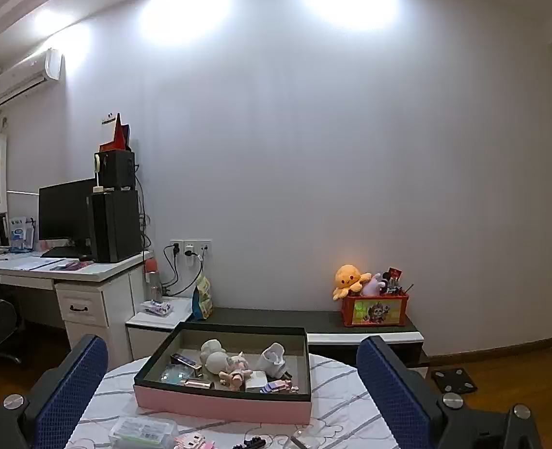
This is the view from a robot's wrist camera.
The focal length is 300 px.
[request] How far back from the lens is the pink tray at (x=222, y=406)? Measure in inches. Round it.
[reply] The pink tray at (x=222, y=406) lies at roughly 14 in from the camera.
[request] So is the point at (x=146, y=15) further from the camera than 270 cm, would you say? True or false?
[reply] False
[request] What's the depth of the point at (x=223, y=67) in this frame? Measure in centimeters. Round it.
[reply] The distance from the camera to the point at (x=223, y=67) is 151 cm.
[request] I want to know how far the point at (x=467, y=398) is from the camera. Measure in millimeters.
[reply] The estimated depth of the point at (x=467, y=398) from the camera is 1185 mm.
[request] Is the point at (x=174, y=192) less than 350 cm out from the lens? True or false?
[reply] True
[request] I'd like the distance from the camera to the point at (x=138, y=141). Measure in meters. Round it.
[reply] From the viewpoint of this photo, the point at (x=138, y=141) is 1.57 m away.
